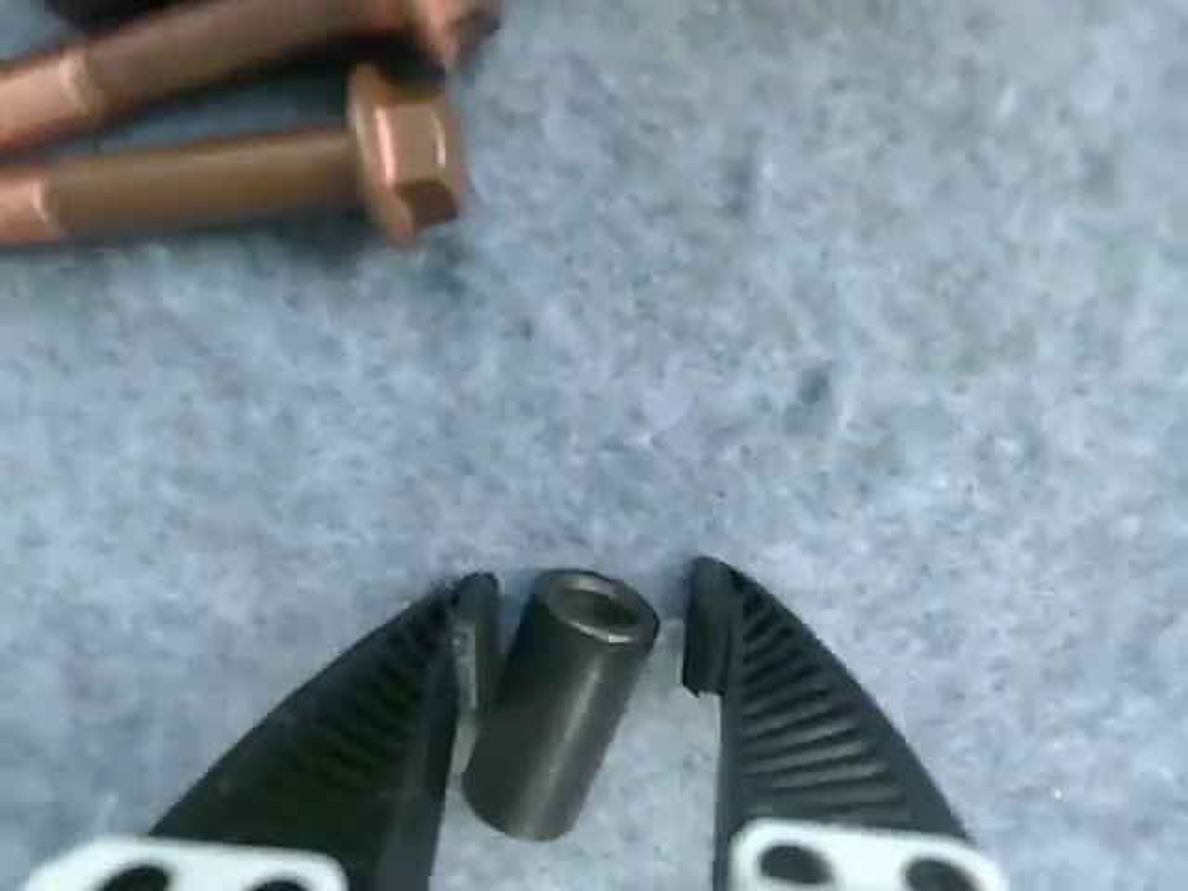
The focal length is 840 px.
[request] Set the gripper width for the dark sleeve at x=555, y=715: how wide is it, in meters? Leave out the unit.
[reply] 0.017
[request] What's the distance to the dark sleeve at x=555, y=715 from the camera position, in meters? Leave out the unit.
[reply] 0.106
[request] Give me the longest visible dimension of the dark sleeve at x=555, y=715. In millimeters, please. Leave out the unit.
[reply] 35
